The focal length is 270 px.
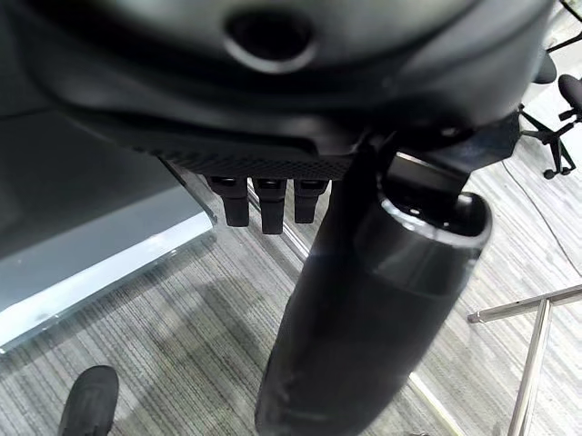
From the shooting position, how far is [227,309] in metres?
0.617

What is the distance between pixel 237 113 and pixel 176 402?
2.031 feet

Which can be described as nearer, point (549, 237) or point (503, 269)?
point (503, 269)

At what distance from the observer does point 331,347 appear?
0.235ft

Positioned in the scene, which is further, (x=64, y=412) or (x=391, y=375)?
(x=64, y=412)

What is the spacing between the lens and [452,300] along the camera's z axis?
0.201 ft

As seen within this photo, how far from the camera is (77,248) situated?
424 millimetres

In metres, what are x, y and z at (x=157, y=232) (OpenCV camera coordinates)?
(-0.257, 0.008, 0.484)

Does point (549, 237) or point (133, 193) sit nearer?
point (133, 193)

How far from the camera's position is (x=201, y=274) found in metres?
0.629

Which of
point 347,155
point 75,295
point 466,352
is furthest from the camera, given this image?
point 466,352

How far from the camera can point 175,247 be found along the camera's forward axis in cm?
48.6

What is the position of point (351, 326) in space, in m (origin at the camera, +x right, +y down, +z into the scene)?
(0.012, 0.024, 0.068)

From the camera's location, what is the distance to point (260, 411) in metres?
0.099

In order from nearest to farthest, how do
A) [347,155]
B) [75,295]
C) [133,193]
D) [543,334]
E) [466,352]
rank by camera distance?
[347,155]
[75,295]
[133,193]
[543,334]
[466,352]

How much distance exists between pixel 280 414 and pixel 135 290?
590mm

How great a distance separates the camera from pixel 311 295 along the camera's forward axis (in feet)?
0.246

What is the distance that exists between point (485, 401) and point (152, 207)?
100.5 centimetres

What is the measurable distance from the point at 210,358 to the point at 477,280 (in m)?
0.962

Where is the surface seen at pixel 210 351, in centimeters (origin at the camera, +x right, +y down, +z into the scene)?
(-19.3, 25.5, 56.9)

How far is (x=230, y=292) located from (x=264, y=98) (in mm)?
633

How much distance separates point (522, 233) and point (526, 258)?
0.441 ft

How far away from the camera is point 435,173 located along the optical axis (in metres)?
0.059
